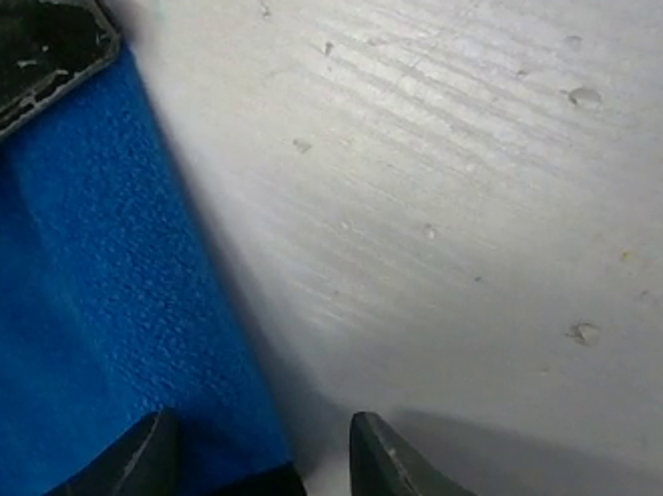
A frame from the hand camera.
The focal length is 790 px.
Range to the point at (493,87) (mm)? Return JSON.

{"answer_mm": 123}

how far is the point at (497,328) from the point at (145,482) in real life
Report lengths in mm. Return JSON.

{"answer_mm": 63}

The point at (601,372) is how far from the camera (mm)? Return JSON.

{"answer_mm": 126}

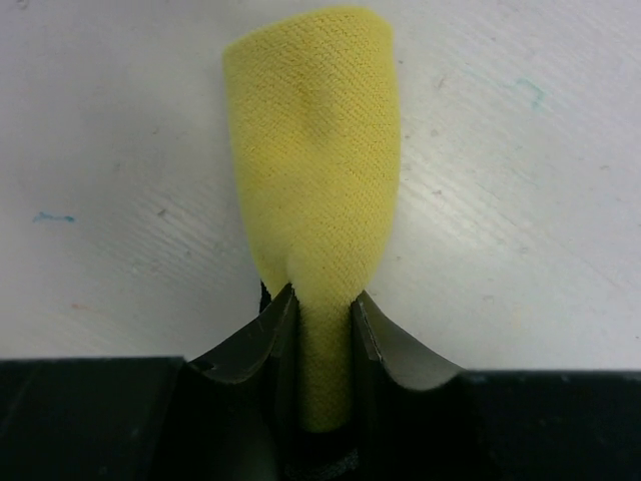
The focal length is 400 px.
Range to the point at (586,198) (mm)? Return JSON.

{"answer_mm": 163}

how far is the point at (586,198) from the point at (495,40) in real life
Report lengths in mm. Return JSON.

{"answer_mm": 75}

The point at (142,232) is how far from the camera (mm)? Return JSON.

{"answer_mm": 157}

